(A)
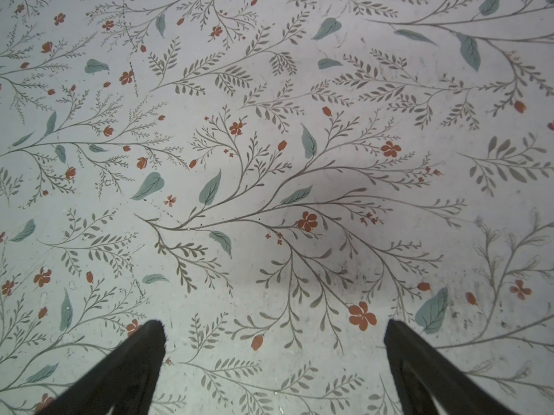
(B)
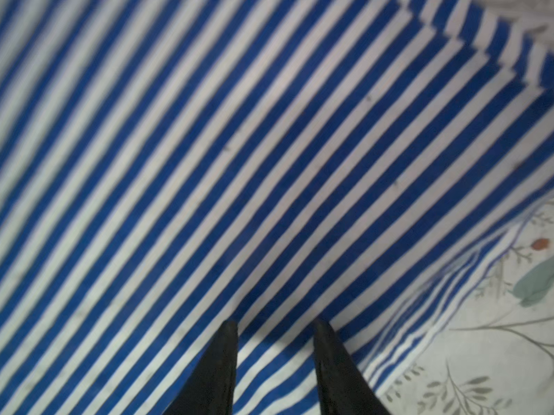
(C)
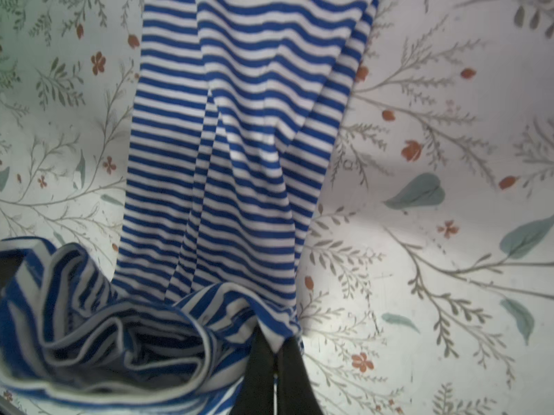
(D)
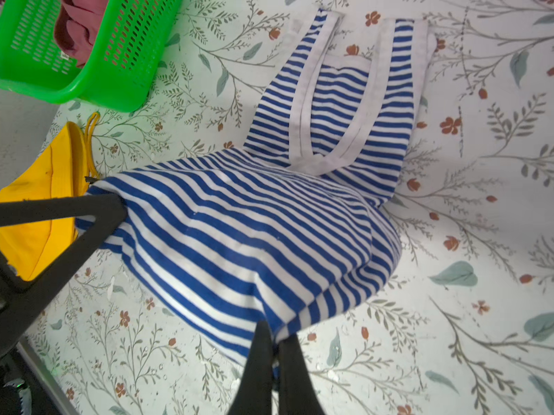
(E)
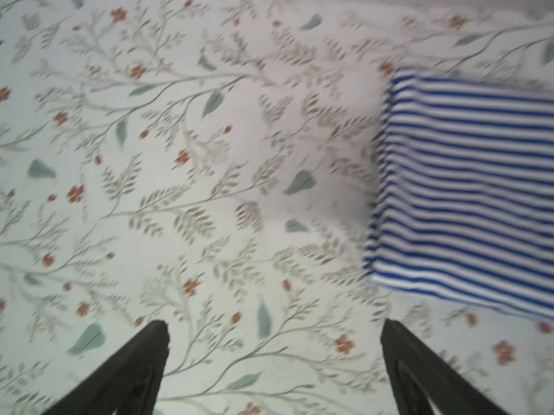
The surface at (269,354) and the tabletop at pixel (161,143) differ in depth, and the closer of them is the surface at (269,354).
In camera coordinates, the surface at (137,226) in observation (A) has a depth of 21.1 cm.
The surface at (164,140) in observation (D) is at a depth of 33.1 cm.
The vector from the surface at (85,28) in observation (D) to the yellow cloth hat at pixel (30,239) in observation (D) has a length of 32.1 cm.
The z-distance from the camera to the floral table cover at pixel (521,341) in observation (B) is 11.6 cm.
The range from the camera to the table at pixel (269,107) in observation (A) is 22.0 cm.
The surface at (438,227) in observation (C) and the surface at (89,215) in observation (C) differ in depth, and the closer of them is the surface at (438,227) in observation (C).
